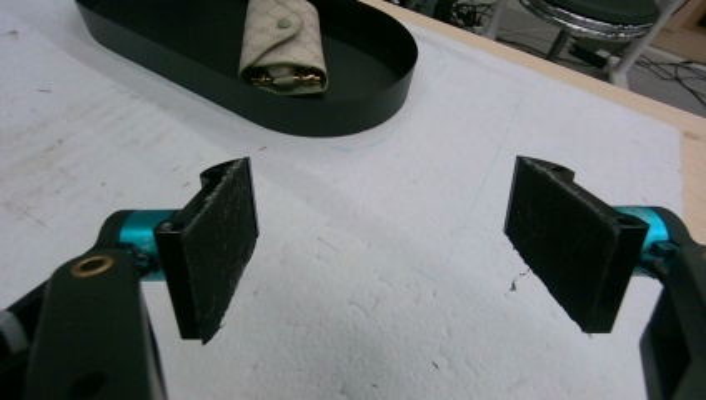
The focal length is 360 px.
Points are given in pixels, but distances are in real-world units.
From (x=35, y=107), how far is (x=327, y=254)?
0.216 m

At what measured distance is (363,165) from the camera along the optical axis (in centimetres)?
23.2

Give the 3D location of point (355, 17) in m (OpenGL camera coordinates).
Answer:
(0.003, 0.163, -0.323)

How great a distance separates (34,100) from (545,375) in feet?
1.109

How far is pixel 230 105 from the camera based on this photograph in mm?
246

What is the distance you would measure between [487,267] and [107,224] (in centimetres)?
17.3

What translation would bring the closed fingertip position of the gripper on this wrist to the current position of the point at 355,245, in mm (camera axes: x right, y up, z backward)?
(-7, -18, -81)

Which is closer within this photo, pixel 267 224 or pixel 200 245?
pixel 200 245

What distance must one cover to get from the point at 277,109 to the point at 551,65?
292mm

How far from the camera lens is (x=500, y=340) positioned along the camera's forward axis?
0.169 metres

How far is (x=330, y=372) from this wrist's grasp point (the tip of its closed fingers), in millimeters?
80

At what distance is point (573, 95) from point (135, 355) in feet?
1.196

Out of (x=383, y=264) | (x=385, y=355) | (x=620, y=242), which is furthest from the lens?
(x=383, y=264)

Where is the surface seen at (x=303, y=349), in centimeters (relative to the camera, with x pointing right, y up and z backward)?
(-2.1, -6.5, -15.8)

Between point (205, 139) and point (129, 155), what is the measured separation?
0.045 metres

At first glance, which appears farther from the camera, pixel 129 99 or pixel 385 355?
pixel 129 99

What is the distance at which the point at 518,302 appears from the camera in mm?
183

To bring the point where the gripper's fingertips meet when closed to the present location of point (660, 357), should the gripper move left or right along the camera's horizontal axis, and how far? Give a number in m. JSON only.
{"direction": "right", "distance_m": 0.048}

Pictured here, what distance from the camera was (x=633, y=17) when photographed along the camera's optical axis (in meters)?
0.772

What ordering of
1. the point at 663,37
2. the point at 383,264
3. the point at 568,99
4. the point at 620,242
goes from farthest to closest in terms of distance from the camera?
the point at 663,37
the point at 568,99
the point at 383,264
the point at 620,242

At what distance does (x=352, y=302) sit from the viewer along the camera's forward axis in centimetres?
17.3

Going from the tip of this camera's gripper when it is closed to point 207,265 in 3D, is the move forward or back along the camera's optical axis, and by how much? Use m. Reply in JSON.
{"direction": "back", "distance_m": 0.034}

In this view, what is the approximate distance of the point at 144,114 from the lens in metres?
0.240

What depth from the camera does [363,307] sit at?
0.566 feet

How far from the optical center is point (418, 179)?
229mm

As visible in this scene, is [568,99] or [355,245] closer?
[355,245]

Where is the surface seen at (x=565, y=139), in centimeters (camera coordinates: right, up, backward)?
(16.1, 4.6, -27.3)
